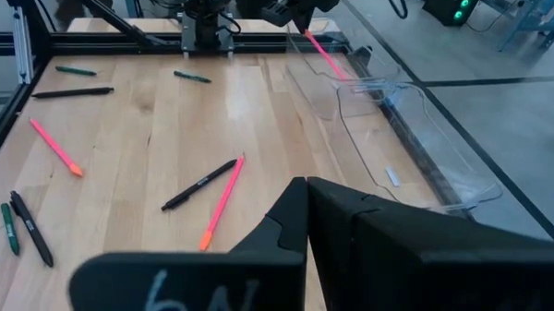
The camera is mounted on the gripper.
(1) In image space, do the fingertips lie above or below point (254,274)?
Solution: above
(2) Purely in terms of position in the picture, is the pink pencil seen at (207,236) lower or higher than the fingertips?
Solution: lower
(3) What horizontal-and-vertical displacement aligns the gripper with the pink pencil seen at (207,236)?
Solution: 10.7 cm left, 21.6 cm down
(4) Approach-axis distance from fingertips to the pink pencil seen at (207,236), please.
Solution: ~24.8 cm
